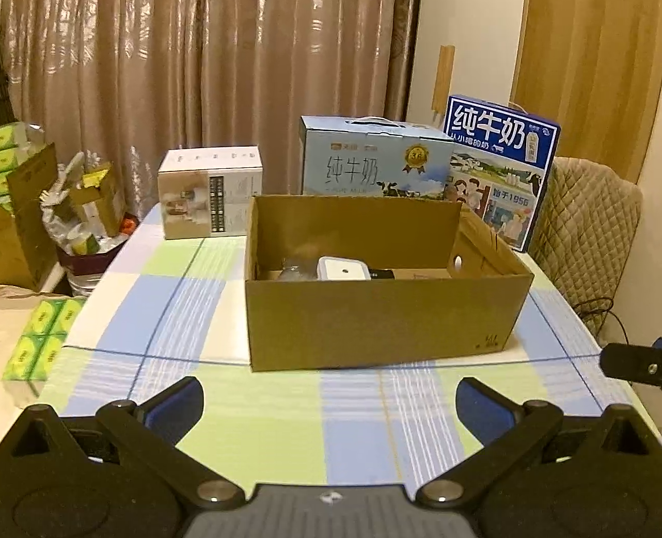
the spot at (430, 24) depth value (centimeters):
112
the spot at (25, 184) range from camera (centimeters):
87
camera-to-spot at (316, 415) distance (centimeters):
39
